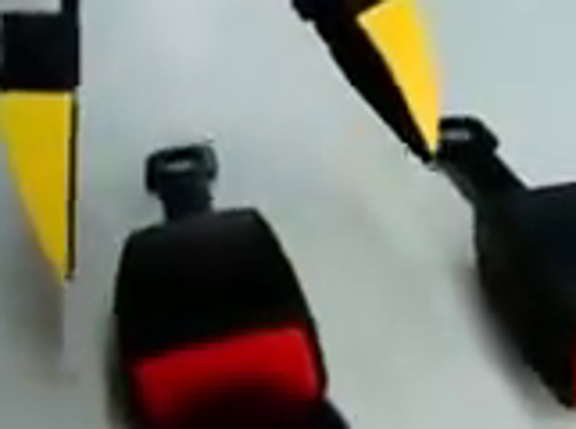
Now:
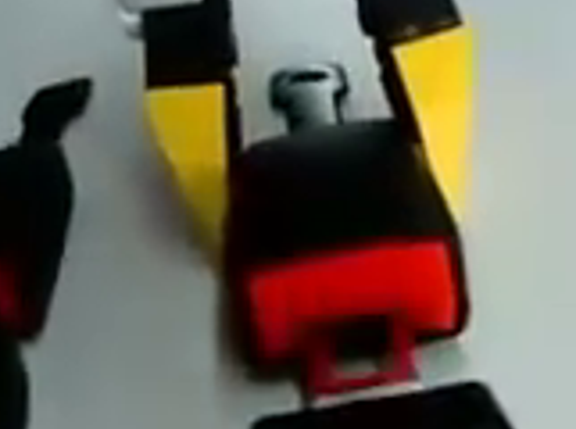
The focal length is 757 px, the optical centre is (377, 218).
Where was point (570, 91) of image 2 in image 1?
out of view
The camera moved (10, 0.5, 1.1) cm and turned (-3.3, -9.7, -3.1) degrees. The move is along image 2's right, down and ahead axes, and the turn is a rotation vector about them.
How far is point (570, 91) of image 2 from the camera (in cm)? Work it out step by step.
Same point in image 1: out of view, so can't triangulate
Estimated depth ≈ 26.6 cm
